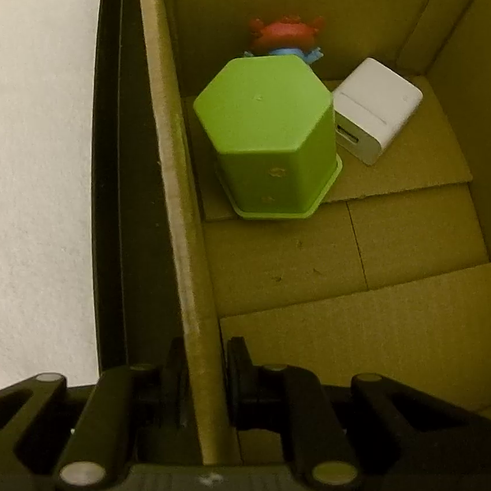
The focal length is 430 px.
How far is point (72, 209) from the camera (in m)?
0.21
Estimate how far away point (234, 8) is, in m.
0.16
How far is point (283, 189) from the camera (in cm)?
16.2
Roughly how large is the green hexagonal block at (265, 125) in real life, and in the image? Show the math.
Actual size ≈ 6.6 cm
Edge pixels: (256, 57), (279, 218)
Size in the image = √((279 - 256)² + (218 - 57)²) = 163 px
